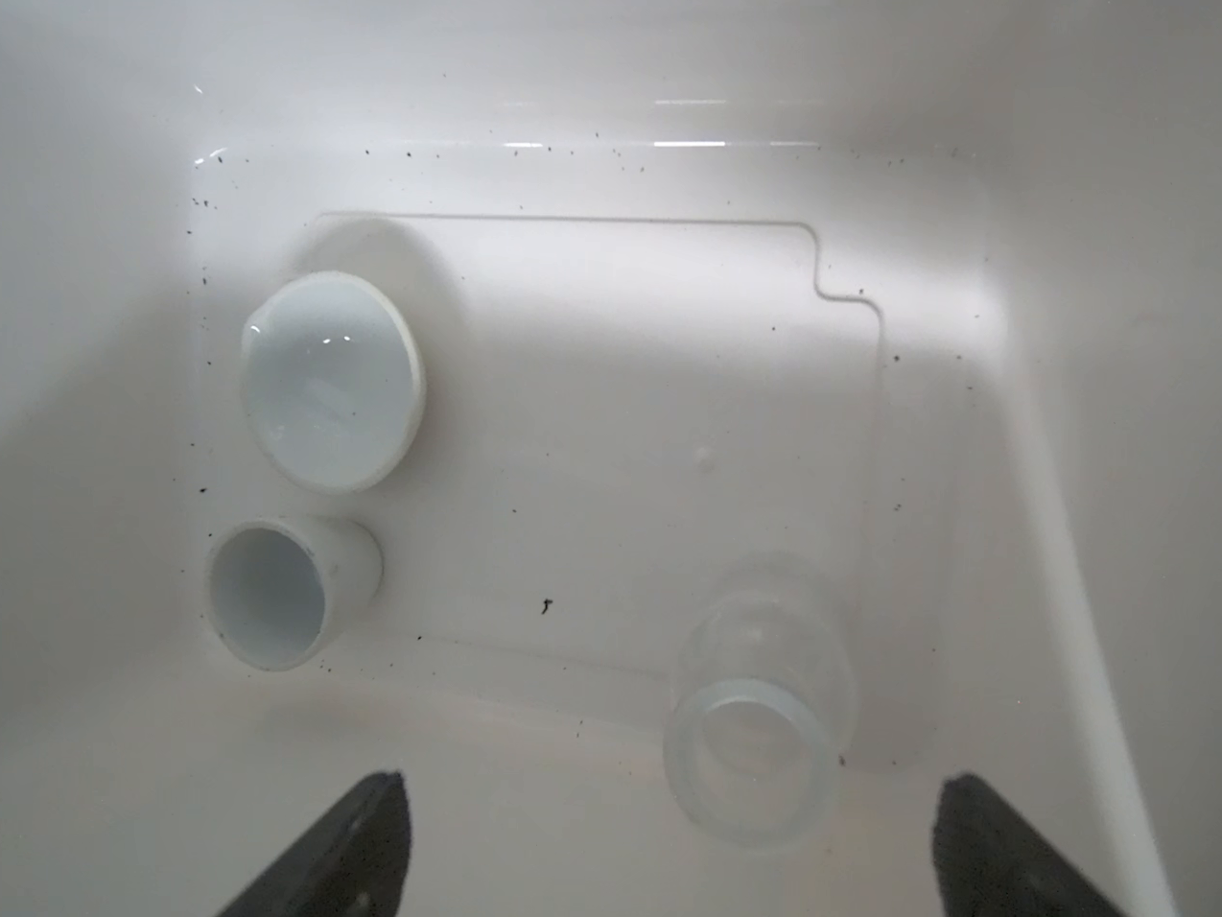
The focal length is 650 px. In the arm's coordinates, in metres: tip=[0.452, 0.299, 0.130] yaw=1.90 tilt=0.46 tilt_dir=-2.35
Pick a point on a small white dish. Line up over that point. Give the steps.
Small white dish: at (334, 380)
Where the gripper would land: (744, 589)
Gap right in the image: about -0.128 m
Gap up in the image: about 0.062 m
Image right, in the arm's axes = (cos(yaw), sin(yaw)) = (cos(1.90), sin(1.90)) = (-0.323, 0.946)
Image up, in the arm's axes = (-sin(yaw), cos(yaw)) = (-0.946, -0.323)
Move = gap right * image right + gap up * image up = -0.128 * (-0.323, 0.946) + 0.062 * (-0.946, -0.323) = (-0.017, -0.141) m
New position = tip + move = (0.452, 0.299) + (-0.017, -0.141) = (0.435, 0.158) m
Distance to move = sqrt((-0.017)^2 + (-0.141)^2) = 0.142 m
Lined up before the move (within 0.02 m)? 0.142 >= 0.02, so no
